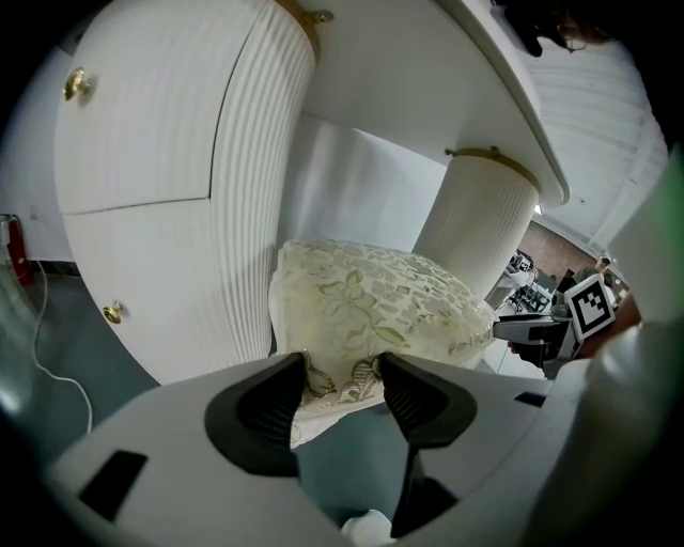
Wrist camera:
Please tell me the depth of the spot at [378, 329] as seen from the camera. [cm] Around 10.6 cm
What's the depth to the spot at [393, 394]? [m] Around 0.079 m
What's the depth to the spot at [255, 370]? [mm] Around 65 mm
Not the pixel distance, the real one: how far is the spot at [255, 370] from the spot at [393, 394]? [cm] Around 7.7 cm
